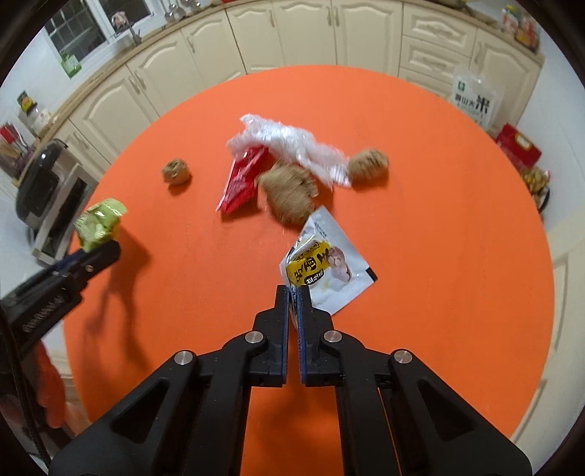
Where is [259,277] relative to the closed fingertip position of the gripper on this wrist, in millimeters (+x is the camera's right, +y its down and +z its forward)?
(-20, -11, 12)

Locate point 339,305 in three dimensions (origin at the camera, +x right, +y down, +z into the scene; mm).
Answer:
(29, 39, 123)

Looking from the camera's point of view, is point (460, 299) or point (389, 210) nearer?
point (460, 299)

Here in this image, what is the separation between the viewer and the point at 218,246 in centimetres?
15.5

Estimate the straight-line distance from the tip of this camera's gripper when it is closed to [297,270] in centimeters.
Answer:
2.2

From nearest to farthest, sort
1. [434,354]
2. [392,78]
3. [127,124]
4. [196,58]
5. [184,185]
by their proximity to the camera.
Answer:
1. [434,354]
2. [184,185]
3. [392,78]
4. [127,124]
5. [196,58]

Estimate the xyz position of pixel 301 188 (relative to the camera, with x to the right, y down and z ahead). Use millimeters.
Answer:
(7, -30, 138)

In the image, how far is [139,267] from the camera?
0.160 m

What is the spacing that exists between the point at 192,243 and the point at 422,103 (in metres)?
0.276

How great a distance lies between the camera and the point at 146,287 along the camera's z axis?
150 millimetres

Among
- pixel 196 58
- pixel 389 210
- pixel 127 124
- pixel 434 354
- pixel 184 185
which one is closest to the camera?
pixel 434 354

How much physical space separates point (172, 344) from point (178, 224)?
9.5 cm

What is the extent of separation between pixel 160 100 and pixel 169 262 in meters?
1.498

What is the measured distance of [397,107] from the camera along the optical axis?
0.192m

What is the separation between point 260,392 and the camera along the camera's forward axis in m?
0.110

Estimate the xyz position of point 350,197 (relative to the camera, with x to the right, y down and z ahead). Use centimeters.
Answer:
(4.3, -2.8, 15.5)

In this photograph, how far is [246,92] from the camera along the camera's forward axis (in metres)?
0.245

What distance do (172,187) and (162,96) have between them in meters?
1.434

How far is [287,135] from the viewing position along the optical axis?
15.9cm

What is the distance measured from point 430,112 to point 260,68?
177.6 cm

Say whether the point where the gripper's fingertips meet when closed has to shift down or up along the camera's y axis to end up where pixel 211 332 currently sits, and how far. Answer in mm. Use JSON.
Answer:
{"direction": "down", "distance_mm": 24}

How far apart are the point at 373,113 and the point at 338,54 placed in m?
1.372

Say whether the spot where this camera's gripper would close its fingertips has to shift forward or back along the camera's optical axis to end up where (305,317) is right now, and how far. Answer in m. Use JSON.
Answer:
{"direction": "back", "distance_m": 0.040}

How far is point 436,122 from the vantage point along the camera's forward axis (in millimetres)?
176

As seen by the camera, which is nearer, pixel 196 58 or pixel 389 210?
pixel 389 210

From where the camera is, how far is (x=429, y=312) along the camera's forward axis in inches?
4.46

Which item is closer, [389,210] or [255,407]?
[255,407]
